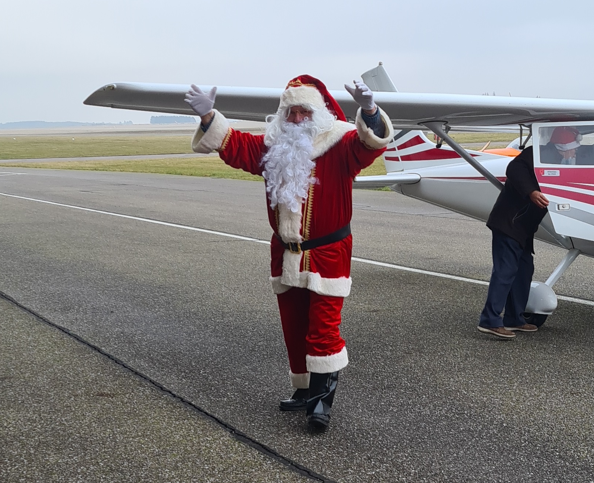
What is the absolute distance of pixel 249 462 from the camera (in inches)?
119

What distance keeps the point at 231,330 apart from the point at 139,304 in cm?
122

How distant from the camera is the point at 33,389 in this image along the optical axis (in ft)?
13.0

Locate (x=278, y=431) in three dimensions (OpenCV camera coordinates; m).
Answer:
(-0.10, 0.98, 3.40)

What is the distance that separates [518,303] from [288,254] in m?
2.44

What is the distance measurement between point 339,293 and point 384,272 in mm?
4019

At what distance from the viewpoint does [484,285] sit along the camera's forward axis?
673 centimetres

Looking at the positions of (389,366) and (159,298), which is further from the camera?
(159,298)

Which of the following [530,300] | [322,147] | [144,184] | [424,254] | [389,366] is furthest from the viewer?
[144,184]

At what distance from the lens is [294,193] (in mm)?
3398

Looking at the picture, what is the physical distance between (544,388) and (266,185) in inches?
82.0

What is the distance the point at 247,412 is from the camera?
3.63 metres

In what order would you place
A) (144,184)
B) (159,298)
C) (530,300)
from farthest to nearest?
(144,184), (159,298), (530,300)

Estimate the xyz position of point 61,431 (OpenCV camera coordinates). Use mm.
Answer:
(-1208, 973, 3378)

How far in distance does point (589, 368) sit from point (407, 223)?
7368 mm

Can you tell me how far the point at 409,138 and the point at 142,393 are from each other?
5857mm

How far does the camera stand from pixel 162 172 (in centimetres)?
2621

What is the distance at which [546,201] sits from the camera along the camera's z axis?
195 inches

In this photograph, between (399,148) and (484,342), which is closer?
(484,342)

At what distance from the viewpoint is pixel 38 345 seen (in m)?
4.77

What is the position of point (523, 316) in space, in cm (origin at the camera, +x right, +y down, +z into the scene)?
(186, 61, 536)

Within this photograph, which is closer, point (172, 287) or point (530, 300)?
point (530, 300)

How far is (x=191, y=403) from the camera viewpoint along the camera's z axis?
376 centimetres
